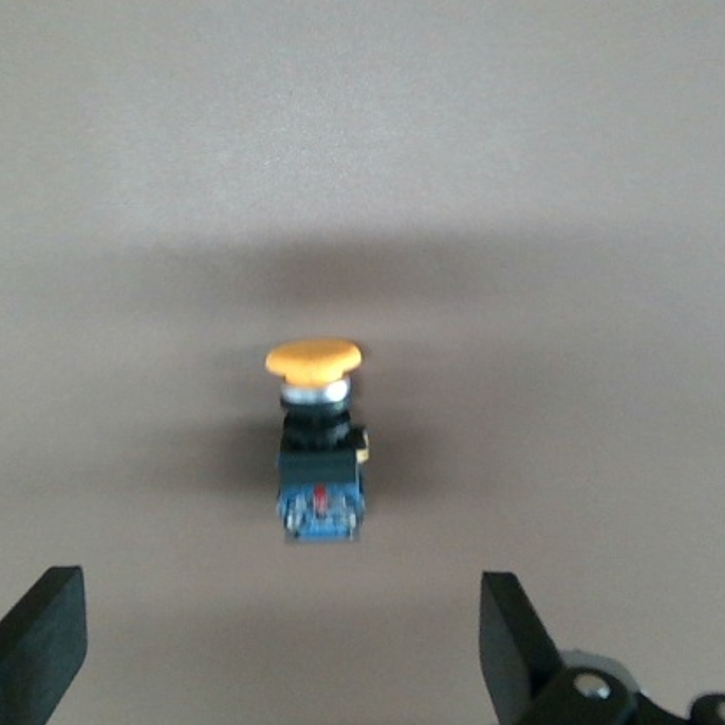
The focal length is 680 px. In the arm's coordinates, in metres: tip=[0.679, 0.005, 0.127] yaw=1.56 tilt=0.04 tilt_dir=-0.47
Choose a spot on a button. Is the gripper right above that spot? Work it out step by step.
Button: at (317, 428)
Spot straight below the gripper: (309, 449)
Error right in the picture ≈ 0.004 m
Error up in the picture ≈ 0.007 m
Picture right, in the arm's axes = (cos(yaw), sin(yaw)) = (cos(1.56), sin(1.56)) = (0.011, 1.000)
Picture up, in the arm's axes = (-sin(yaw), cos(yaw)) = (-1.000, 0.011)
Move = error right × picture right + error up × picture up = 0.004 × (0.011, 1.000) + 0.007 × (-1.000, 0.011) = (-0.007, 0.004) m
New position = tip + move = (0.679, 0.005) + (-0.007, 0.004) = (0.672, 0.009) m
Distance to move = √((-0.007)² + 0.004²) = 0.008 m
Lined up (within 0.02 m)? 0.008 < 0.02, so yes
